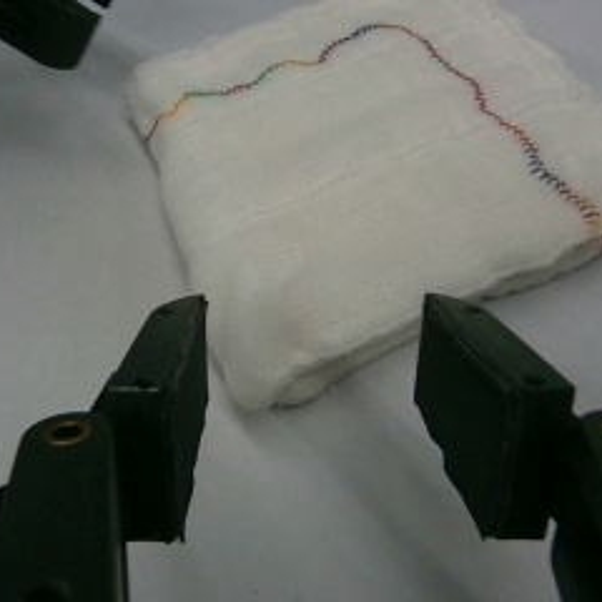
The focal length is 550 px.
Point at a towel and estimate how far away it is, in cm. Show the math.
Location: (390, 189)
Edges: (178, 248), (600, 99)
Size in the image = √((600 - 178)² + (248 - 99)²) = 448 px
Actual size ≈ 13.6 cm
Distance from the camera = focal length · actual size / size in the image = 550 · 13.6 / 448 = 16.7 cm
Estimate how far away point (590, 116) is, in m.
0.161
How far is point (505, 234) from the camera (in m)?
0.143
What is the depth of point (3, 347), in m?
0.161
